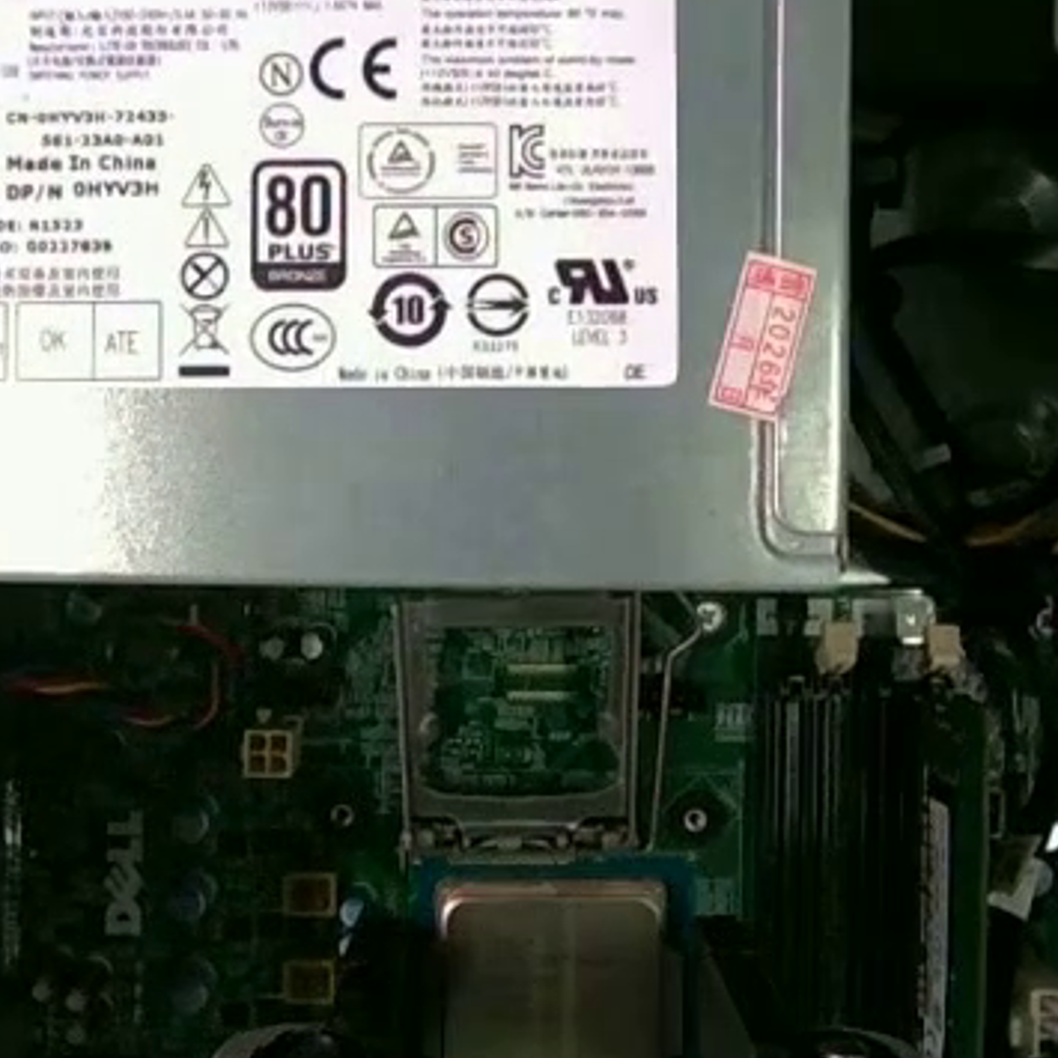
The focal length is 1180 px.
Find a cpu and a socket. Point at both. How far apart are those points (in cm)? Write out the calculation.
Cpu: pixel (552, 996), depth ≈ 15.1 cm
Socket: pixel (517, 716), depth ≈ 25.1 cm
Difference across the image ≈ 1.8 cm
Depth difference = 25.1 - 15.1 = 10.0 cm
Total distance = √(difference across the image² + depth difference²) = √(1.8² + 10.0²) = 10.2 cm
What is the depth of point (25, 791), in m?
0.252
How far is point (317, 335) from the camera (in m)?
0.110
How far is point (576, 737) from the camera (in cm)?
25.1
